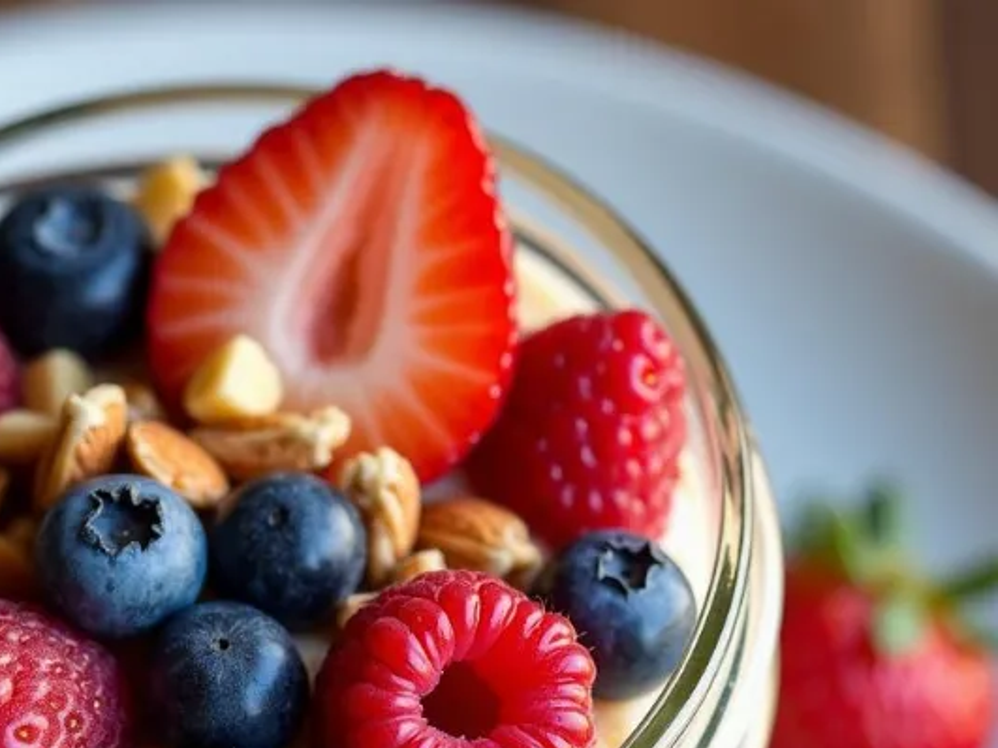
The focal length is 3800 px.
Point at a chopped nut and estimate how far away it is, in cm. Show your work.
Pixel: (279, 442)
Endpoints: (203, 448), (350, 431)
Span in the image = √((350 − 203)² + (448 − 431)²) = 148 px
True span ≈ 1.2 cm
Distance from the camera = focal length × true span ÷ span in the image = 3800 × 1.2 ÷ 148 = 30.8 cm
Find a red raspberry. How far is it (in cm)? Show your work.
Pixel: (453, 709)
Endpoints: (318, 743), (592, 675)
Span in the image = √((592 − 318)² + (743 − 675)²) = 282 px
True span ≈ 2.1 cm
Distance from the camera = focal length × true span ÷ span in the image = 3800 × 2.1 ÷ 282 = 28.3 cm
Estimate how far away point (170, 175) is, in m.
0.33
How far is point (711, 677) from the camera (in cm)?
29.2
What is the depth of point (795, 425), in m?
0.41
